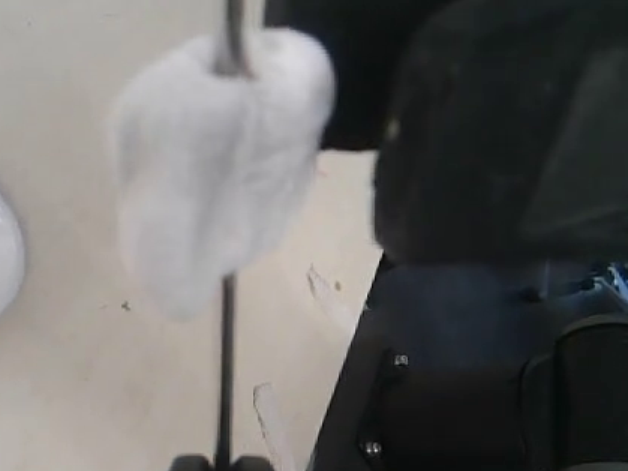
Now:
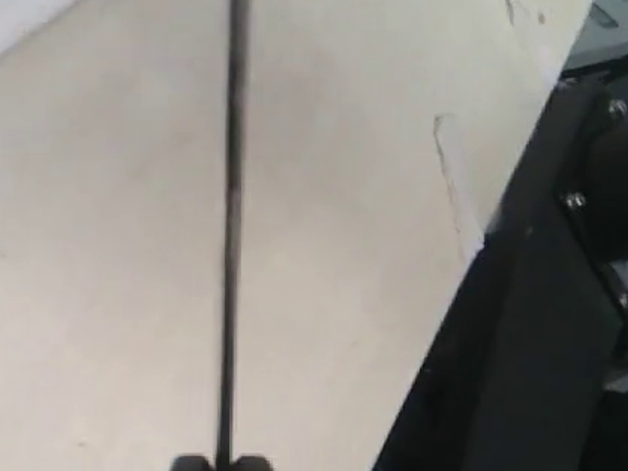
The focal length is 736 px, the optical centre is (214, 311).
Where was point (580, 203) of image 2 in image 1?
[377, 450]
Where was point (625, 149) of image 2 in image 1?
[408, 403]
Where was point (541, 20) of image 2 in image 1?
[338, 287]
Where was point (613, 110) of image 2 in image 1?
[399, 363]
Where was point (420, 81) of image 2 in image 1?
[240, 360]
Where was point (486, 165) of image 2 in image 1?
[301, 419]
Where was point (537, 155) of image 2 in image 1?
[342, 404]
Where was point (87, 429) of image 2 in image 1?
out of view
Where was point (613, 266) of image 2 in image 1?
out of view
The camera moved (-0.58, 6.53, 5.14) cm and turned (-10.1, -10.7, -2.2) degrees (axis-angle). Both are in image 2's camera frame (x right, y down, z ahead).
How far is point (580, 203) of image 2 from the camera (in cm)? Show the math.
Match in image 1: (377, 450)
Lens distortion: small
With the camera's turn undone = (377, 450) rotated by (10.1, 10.7, 2.2) degrees = (522, 332)
Parallax in y = 332 - 203 = 129 px
Pixels from centre = 332 - 311 = 21 px
Depth = (focal length * move down - pixels from centre * move ahead) / parallax = (736 * 6.53 - 21 * 5.14) / 129 = (4806.08 - 107.94) / 129 = 4698.14 / 129 = 36.4 cm
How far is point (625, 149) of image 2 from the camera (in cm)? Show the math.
Match in image 1: (408, 403)
Lens distortion: small
With the camera's turn undone = (408, 403) rotated by (10.1, 10.7, 2.2) degrees = (561, 285)
Parallax in y = 285 - 149 = 136 px
Pixels from centre = 285 - 311 = -26 px
Depth = (focal length * move down - pixels from centre * move ahead) / parallax = (736 * 6.53 - (-26) * 5.14) / 136 = (4806.08 - (-133.64)) / 136 = 4939.72 / 136 = 36.3 cm
